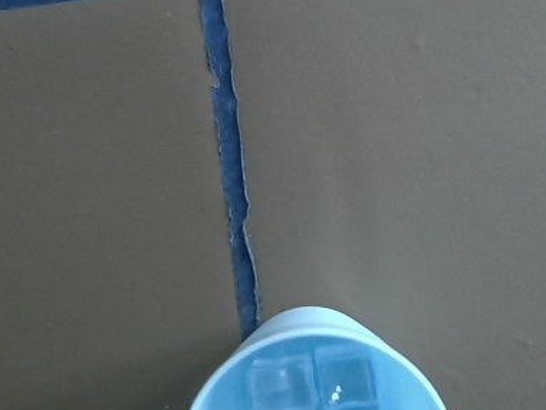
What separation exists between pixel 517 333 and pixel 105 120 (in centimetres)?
18.5

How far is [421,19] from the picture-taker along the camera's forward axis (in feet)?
0.853

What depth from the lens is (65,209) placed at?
0.270 meters

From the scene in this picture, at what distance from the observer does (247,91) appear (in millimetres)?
264

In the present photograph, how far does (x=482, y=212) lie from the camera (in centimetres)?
26.3

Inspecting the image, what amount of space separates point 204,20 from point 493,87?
0.118 metres

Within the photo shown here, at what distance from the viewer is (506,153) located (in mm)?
261

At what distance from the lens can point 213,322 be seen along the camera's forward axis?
26.9 centimetres

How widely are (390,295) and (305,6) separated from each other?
12.0 centimetres

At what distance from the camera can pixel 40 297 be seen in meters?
0.272

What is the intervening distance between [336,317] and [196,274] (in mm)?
60

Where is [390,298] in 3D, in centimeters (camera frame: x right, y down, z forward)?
(4.7, 3.7, 26.6)

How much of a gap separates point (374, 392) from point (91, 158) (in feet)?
0.473

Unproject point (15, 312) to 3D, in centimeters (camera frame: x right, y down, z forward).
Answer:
(-10.4, 4.3, 27.3)

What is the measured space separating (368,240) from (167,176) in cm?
8.5

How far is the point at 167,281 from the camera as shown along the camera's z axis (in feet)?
0.884

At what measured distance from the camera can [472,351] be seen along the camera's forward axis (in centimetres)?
26.6

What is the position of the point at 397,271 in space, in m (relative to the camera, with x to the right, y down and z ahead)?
(0.050, 0.026, 0.265)
